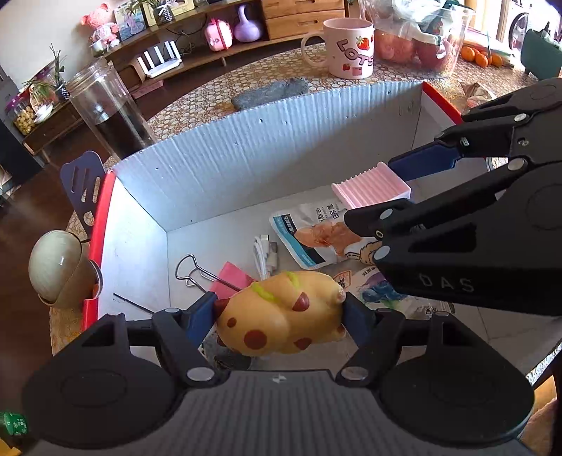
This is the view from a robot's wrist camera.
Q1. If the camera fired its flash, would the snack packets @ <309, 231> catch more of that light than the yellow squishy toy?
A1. No.

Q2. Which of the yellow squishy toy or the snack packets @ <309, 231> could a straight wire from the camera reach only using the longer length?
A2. The snack packets.

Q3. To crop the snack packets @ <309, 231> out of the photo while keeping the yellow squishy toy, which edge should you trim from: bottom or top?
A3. Top.

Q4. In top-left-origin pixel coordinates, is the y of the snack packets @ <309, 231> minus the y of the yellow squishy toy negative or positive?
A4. Negative.

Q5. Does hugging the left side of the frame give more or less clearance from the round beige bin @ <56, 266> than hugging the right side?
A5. Less.

